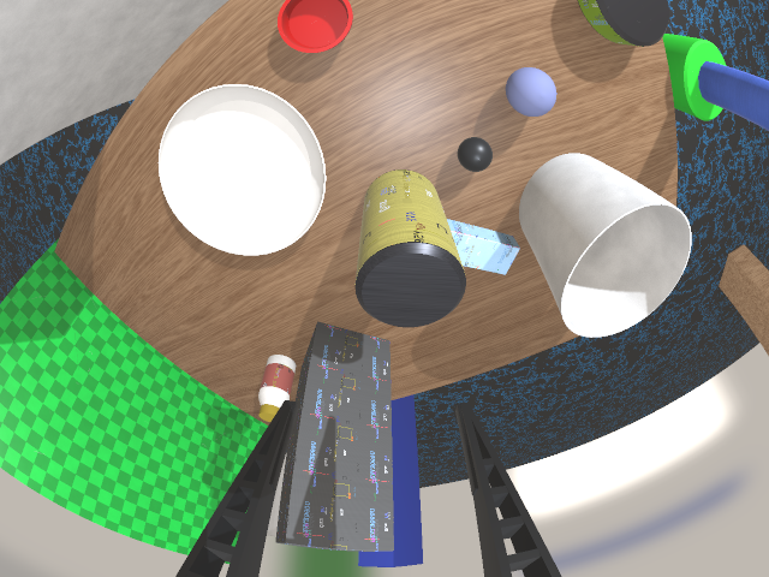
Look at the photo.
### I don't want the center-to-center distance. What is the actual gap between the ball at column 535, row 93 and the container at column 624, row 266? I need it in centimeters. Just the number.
5.0

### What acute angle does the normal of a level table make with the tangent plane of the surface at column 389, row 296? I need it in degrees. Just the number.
90

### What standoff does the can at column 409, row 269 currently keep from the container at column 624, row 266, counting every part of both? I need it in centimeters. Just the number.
7.2

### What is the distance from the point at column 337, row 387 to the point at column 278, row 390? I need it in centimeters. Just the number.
11.4

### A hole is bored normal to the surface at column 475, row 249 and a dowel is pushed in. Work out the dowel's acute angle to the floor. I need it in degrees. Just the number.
90

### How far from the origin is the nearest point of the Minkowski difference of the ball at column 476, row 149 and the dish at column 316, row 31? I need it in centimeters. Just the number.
12.0

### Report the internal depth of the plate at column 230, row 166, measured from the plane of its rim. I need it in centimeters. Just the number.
1.5

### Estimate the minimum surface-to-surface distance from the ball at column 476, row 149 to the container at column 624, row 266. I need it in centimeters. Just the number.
4.9

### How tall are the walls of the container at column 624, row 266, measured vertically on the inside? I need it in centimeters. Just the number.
10.9

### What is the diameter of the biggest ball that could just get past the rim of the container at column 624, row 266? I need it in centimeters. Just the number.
12.7

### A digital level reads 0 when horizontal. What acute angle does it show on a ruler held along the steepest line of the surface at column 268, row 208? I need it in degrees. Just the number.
0

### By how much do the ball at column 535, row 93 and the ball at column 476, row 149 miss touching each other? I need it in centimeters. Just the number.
3.6

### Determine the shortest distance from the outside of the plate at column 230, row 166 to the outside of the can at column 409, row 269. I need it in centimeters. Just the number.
3.4

